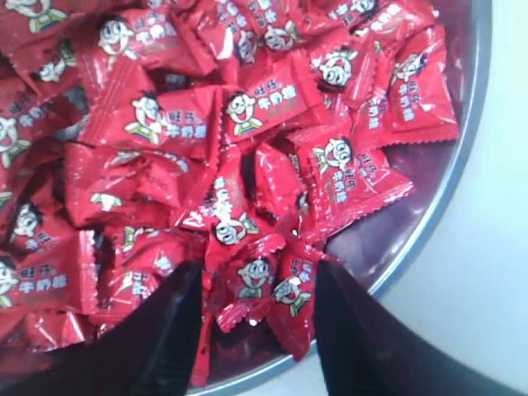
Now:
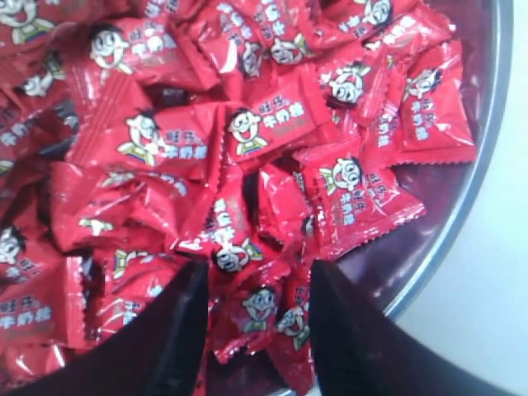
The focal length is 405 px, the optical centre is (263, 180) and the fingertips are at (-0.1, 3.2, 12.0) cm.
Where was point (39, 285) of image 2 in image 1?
[55, 256]
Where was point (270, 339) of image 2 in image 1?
[268, 308]
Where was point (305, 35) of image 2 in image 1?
[295, 22]
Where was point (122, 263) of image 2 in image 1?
[131, 238]
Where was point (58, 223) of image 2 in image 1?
[71, 201]
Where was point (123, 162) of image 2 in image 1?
[130, 140]
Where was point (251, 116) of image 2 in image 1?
[246, 98]
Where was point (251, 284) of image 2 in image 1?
[247, 256]
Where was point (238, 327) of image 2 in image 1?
[234, 294]
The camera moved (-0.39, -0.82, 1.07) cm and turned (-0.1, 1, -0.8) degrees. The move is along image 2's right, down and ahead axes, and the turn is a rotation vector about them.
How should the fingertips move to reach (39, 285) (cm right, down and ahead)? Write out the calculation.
Match in image 1: (55, 256)
Lens distortion: small
With the camera's turn undone = (55, 256) rotated by (0.1, -1, 0.8) degrees = (45, 253)
Parallax in y = 253 − 285 = -32 px
Pixels from centre = 253 − 180 = 73 px
Depth = (focal length × move down − pixels from centre × move ahead) ÷ parallax = (405 × (-0.82) − 73 × 1.07) ÷ (-32) = (-332.1 − 78.11) ÷ (-32) = -410.21 ÷ (-32) = 12.8 cm
Right of the camera = (x − centre x) × depth ÷ focal length = (39 − 263) × 12.8 ÷ 405 = -7.1 cm
Down from the camera = (y − centre y) × depth ÷ focal length = (285 − 180) × 12.8 ÷ 405 = 3.3 cm
From the fingertips = (right, down, depth) − fingertips = (-7.1, 3.3, 12.8) − (-0.1, 3.2, 12.0) = (-7.0, 0.1, 0.8) cm
Between the fingers? no
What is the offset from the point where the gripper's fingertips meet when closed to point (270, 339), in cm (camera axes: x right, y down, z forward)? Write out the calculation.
Match in image 1: (268, 308)
Lens distortion: small
With the camera's turn undone = (268, 308) rotated by (0.1, -1, 0.8) degrees = (259, 307)
Parallax in y = 307 − 339 = -32 px
Pixels from centre = 307 − 180 = 127 px
Depth = (focal length × move down − pixels from centre × move ahead) ÷ parallax = (405 × (-0.82) − 127 × 1.07) ÷ (-32) = (-332.1 − 135.89) ÷ (-32) = -467.99 ÷ (-32) = 14.6 cm
Right of the camera = (x − centre x) × depth ÷ focal length = (270 − 263) × 14.6 ÷ 405 = 0.3 cm
Down from the camera = (y − centre y) × depth ÷ focal length = (339 − 180) × 14.6 ÷ 405 = 5.7 cm
From the fingertips = (right, down, depth) − fingertips = (0.3, 5.7, 14.6) − (-0.1, 3.2, 12.0) = (0.4, 2.5, 2.6) cm
Between the fingers? no
